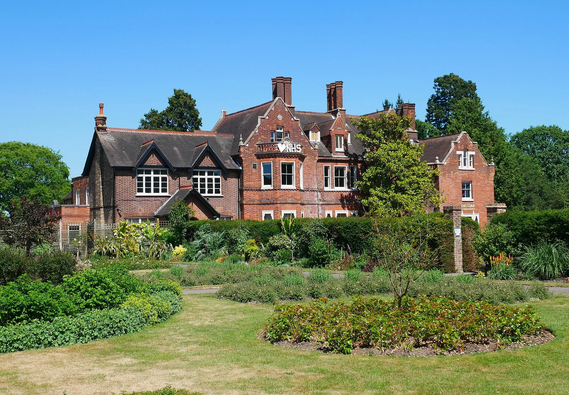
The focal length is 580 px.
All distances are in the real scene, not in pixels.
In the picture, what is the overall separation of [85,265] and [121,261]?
17.8 feet

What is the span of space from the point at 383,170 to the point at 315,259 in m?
15.0

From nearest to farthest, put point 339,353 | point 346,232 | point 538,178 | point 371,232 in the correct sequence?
point 339,353 < point 371,232 < point 346,232 < point 538,178

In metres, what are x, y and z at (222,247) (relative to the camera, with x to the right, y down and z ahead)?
(-3.51, 2.85, 32.92)

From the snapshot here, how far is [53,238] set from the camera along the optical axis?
31683 millimetres

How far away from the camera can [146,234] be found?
111 ft

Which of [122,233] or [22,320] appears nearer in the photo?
[22,320]

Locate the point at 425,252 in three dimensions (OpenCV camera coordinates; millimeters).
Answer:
(3437, 1336, 14055)

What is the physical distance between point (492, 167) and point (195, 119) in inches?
1359

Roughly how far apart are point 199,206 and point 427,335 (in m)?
30.3

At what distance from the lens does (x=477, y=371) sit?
8848mm

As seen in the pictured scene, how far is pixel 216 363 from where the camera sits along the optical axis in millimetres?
9618

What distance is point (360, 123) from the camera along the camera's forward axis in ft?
137

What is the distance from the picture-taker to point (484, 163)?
150 feet

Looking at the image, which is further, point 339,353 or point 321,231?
point 321,231

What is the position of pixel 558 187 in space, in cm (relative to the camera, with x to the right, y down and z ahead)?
(3327, -124, 6996)

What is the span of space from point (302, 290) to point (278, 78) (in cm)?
3202

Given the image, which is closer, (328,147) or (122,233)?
(122,233)

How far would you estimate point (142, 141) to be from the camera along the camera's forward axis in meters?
41.2

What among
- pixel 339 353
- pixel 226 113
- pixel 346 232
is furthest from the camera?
pixel 226 113

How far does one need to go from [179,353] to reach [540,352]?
6261mm

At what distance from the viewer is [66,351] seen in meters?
10.6

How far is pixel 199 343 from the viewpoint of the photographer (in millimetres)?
11143
